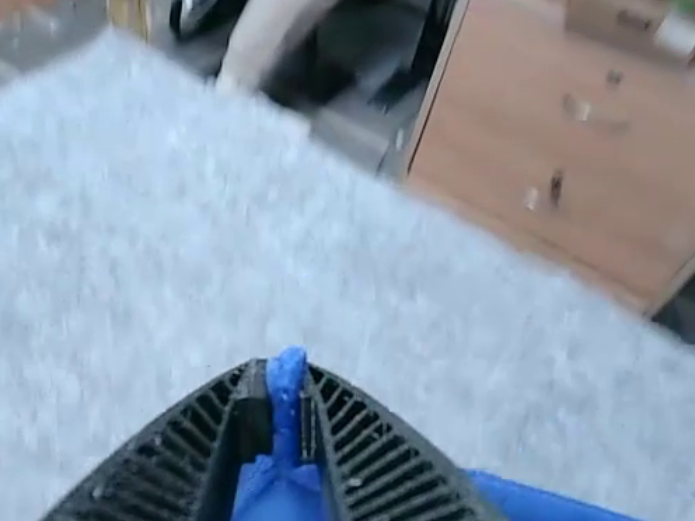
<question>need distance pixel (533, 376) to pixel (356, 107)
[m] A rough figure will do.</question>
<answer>It's about 1.09m.</answer>
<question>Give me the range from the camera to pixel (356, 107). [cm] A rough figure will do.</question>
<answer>The camera is 135cm from pixel (356, 107).</answer>
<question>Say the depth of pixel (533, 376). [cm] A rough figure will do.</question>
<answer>I'd estimate 33cm.</answer>
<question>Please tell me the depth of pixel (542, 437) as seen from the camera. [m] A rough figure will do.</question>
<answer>It's roughly 0.30m from the lens.</answer>
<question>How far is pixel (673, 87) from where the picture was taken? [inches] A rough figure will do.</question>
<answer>Somewhere near 30in.</answer>
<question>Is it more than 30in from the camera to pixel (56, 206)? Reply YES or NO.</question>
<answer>NO</answer>
